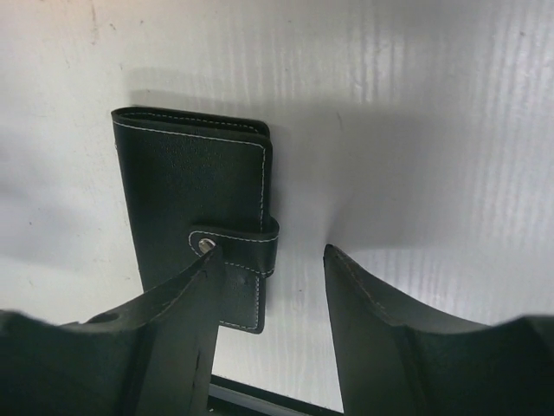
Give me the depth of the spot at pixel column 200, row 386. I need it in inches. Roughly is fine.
4 in

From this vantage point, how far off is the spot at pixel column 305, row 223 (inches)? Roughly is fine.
6 in

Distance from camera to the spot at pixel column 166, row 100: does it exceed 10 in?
No

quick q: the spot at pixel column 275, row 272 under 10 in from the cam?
Yes

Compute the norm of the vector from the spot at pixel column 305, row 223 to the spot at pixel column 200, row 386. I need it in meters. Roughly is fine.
0.08 m

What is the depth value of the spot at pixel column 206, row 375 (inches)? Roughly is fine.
4 in

